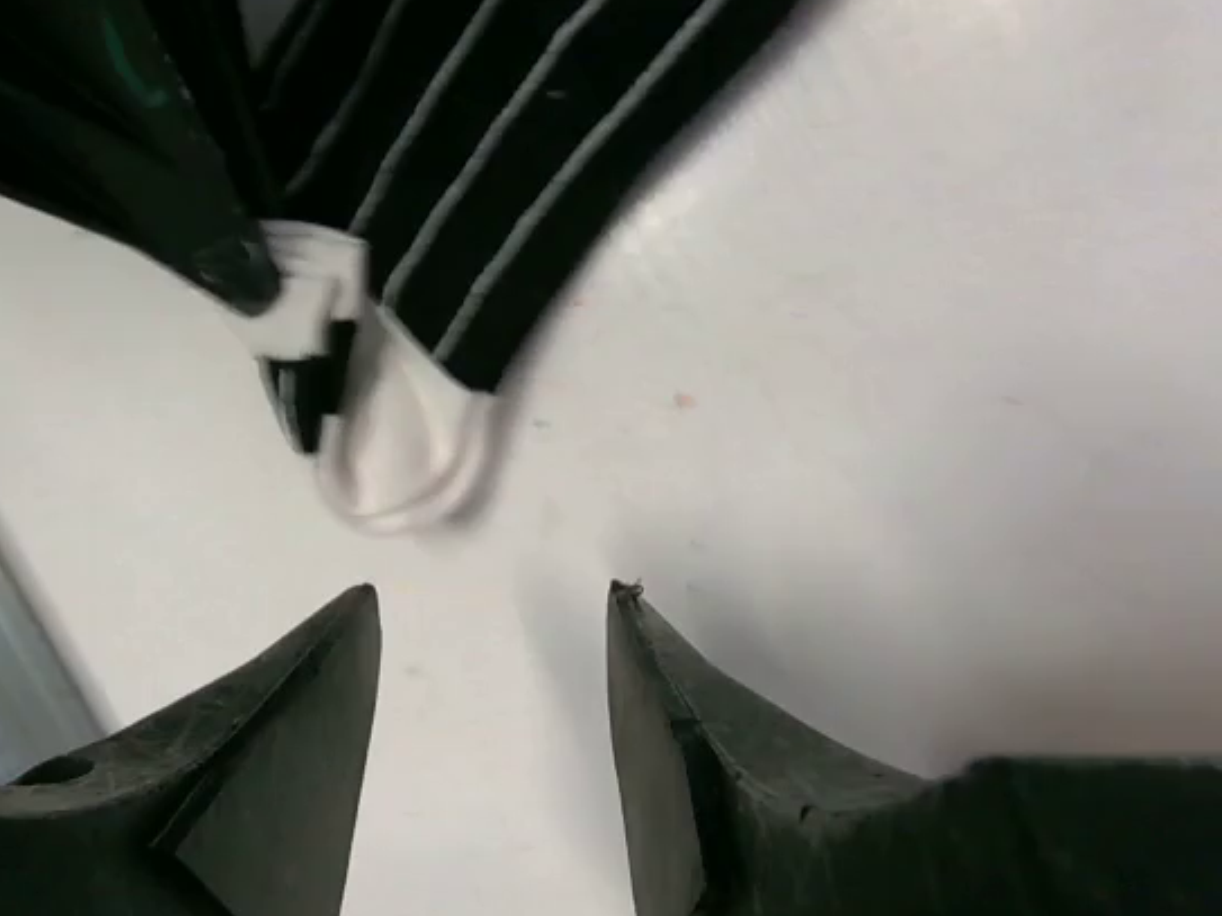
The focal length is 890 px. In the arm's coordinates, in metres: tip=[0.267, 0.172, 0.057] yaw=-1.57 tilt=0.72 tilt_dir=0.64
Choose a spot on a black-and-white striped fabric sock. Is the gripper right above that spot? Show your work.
Black-and-white striped fabric sock: pixel (464, 120)
Going straight down, the gripper lands at: (601, 524)
Offset right in the image ≈ -0.025 m
Offset up in the image ≈ 0.081 m
Image right, in the arm's axes = (cos(yaw), sin(yaw)) = (cos(-1.57), sin(-1.57)) = (0.001, -1.000)
Image up, in the arm's axes = (-sin(yaw), cos(yaw)) = (1.000, 0.001)
Move = offset right × image right + offset up × image up = -0.025 × (0.001, -1.000) + 0.081 × (1.000, 0.001) = (0.081, 0.025) m
Goal = tip + move = (0.267, 0.172) + (0.081, 0.025) = (0.348, 0.197) m
Length of the move = √(0.081² + 0.025²) = 0.085 m
Lined up (within 0.02 m)? 0.085 ≥ 0.02, so no
